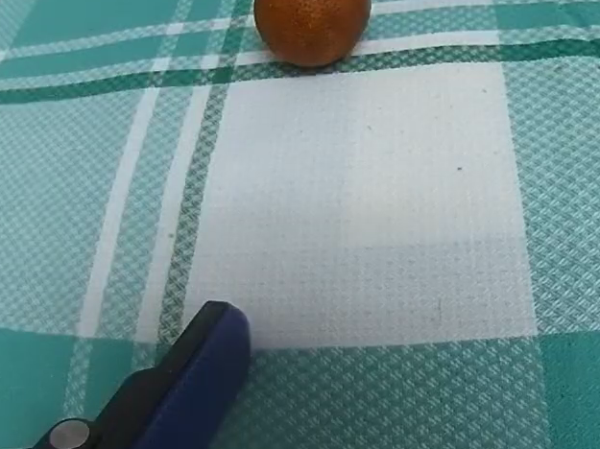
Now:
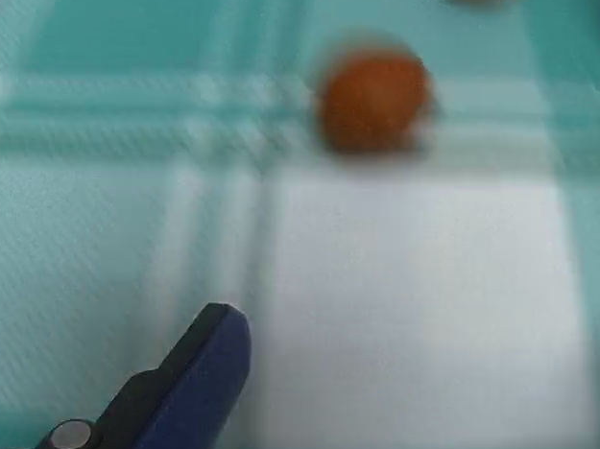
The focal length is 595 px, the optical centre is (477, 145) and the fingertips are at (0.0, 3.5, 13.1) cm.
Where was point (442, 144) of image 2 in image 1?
[387, 50]
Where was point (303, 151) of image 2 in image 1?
[256, 70]
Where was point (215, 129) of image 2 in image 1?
[180, 64]
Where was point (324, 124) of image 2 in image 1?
[265, 37]
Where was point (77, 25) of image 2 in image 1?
out of view
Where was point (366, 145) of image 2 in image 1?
[308, 54]
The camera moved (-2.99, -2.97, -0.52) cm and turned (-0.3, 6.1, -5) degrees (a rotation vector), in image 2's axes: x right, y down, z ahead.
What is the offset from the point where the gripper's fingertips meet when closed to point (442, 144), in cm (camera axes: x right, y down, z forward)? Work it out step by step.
Match in image 1: (387, 50)
Lens distortion: small
Corrected for the turn = (387, 50) rotated by (0.3, -6.1, 5) degrees = (330, 34)
Parallax in x = 330 − 442 = -112 px
Pixels from centre = 330 − 477 = -147 px
Depth = (focal length × move right − pixels from centre × move ahead) ÷ parallax = (595 × (-2.99) − (-147) × (-0.52)) ÷ (-112) = (-1779.05 − 76.44) ÷ (-112) = -1855.49 ÷ (-112) = 16.6 cm
Right of the camera = (x − centre x) × depth ÷ focal length = (442 − 477) × 16.6 ÷ 595 = -1.0 cm
Down from the camera = (y − centre y) × depth ÷ focal length = (144 − 145) × 16.6 ÷ 595 = 0.0 cm
Offset = (right, down, depth) − fingertips = (-1.0, 0.0, 16.6) − (0.0, 3.5, 13.1) = (-1.0, -3.5, 3.5) cm
Between the fingers? no
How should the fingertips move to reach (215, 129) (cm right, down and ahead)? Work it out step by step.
Match in image 1: (180, 64)
Lens distortion: too large to triangulate
Depth ≈ 15.6 cm
Right of the camera ≈ -7.4 cm
Down from the camera ≈ -0.4 cm
Offset = (right, down, depth) − fingertips = (-7.4, -0.4, 15.6) − (0.0, 3.5, 13.1) = (-7.4, -3.9, 2.5) cm
Between the fingers? no
